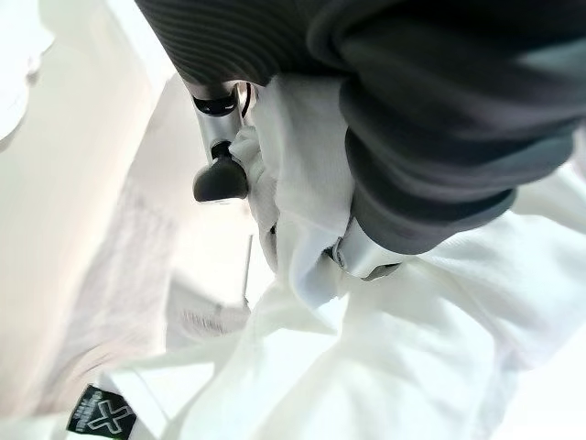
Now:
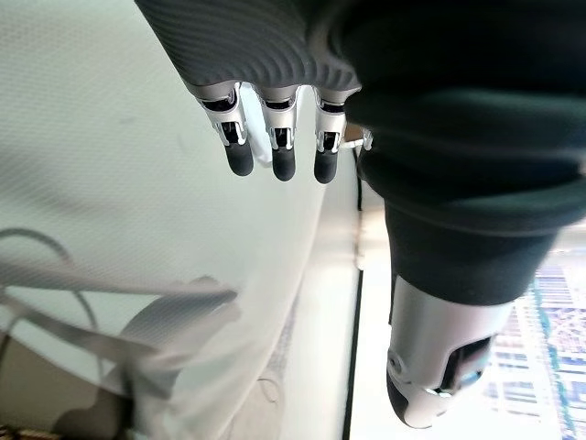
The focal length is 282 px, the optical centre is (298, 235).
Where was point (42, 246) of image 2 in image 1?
out of view
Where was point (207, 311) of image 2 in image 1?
out of view
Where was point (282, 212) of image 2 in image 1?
[13, 201]
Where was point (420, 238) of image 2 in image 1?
on the gripper
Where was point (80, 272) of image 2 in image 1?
out of view
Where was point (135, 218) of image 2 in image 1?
out of view
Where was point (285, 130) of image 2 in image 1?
moved
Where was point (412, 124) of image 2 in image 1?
on the gripper
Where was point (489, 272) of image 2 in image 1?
on the gripper
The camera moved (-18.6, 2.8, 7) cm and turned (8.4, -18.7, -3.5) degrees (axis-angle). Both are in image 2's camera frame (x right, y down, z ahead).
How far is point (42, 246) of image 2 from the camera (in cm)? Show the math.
In image 1: out of view, so can't triangulate
Depth by eye ~ 18.9 cm
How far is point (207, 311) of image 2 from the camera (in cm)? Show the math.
In image 1: out of view, so can't triangulate
Depth by eye ~ 28.7 cm
